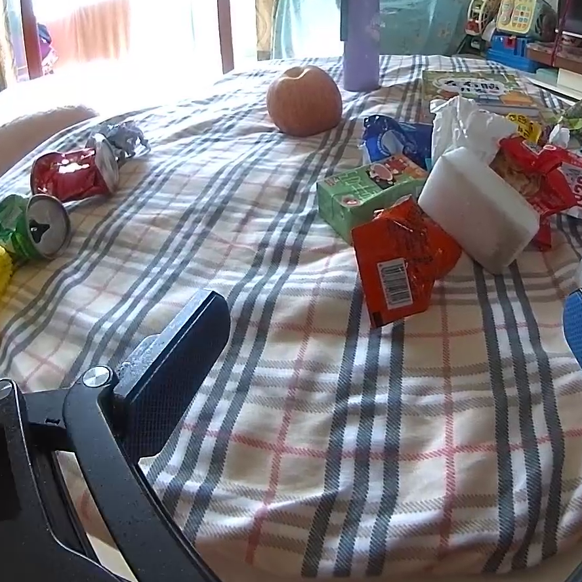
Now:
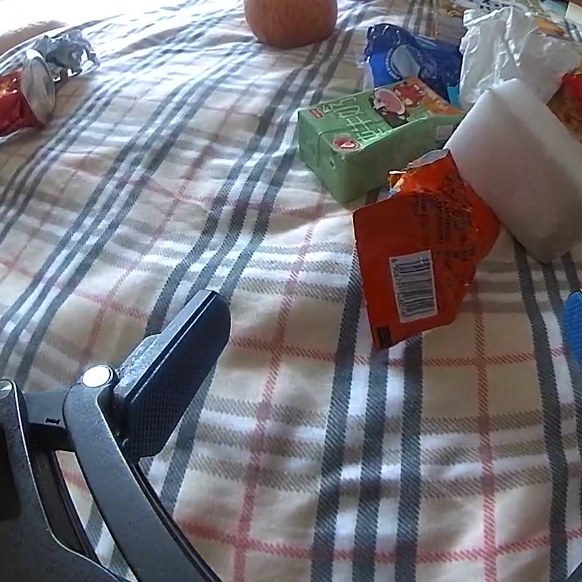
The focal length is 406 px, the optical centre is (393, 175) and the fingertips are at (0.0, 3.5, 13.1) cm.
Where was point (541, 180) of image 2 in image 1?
[482, 215]
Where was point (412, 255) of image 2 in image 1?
[391, 261]
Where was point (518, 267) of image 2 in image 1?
[475, 277]
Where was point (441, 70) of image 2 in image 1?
[420, 147]
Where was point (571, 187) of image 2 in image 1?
[502, 217]
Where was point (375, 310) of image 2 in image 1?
[370, 301]
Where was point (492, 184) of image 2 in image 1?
[450, 220]
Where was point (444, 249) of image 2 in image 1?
[412, 257]
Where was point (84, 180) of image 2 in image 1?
[157, 233]
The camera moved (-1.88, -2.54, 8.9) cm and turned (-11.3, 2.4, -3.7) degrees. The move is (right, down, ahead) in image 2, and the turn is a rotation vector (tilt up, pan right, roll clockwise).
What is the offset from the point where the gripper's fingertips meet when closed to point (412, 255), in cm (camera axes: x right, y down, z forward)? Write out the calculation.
Match in image 1: (391, 261)
Lens distortion: small
Without the rotation = (391, 261) rotated by (11.3, -2.4, 3.7) degrees = (371, 179)
Parallax in y = 179 − 255 = -76 px
Pixels from centre = 179 − 175 = 4 px
Depth = (focal length × move down − pixels from centre × move ahead) ÷ parallax = (406 × (-2.54) − 4 × 8.9) ÷ (-76) = (-1031.24 − 35.6) ÷ (-76) = -1066.84 ÷ (-76) = 14.0 cm
Right of the camera = (x − centre x) × depth ÷ focal length = (412 − 393) × 14.0 ÷ 406 = 0.7 cm
Down from the camera = (y − centre y) × depth ÷ focal length = (255 − 175) × 14.0 ÷ 406 = 2.8 cm
Offset = (right, down, depth) − fingertips = (0.7, 2.8, 14.0) − (0.0, 3.5, 13.1) = (0.7, -0.7, 0.9) cm
Between the fingers? maybe
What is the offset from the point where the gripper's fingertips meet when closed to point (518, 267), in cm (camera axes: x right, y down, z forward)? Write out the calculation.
Match in image 1: (475, 277)
Lens distortion: small
Without the rotation = (475, 277) rotated by (11.3, -2.4, 3.7) degrees = (451, 199)
Parallax in y = 199 − 267 = -68 px
Pixels from centre = 199 − 175 = 24 px
Depth = (focal length × move down − pixels from centre × move ahead) ÷ parallax = (406 × (-2.54) − 24 × 8.9) ÷ (-68) = (-1031.24 − 213.6) ÷ (-68) = -1244.84 ÷ (-68) = 18.3 cm
Right of the camera ≈ 5.9 cm
Down from the camera ≈ 4.3 cm
Offset = (right, down, depth) − fingertips = (5.9, 4.3, 18.3) − (0.0, 3.5, 13.1) = (5.9, 0.8, 5.2) cm
Between the fingers? no
